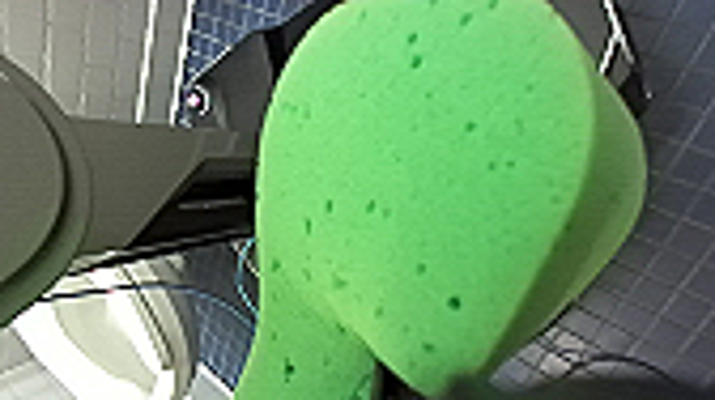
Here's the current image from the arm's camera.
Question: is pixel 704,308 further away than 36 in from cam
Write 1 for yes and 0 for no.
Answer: 0

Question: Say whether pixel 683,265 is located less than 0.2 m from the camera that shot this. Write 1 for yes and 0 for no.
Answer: 0

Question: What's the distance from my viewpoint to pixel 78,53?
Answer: 1017 mm.

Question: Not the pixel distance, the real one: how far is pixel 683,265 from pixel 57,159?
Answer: 802 mm.

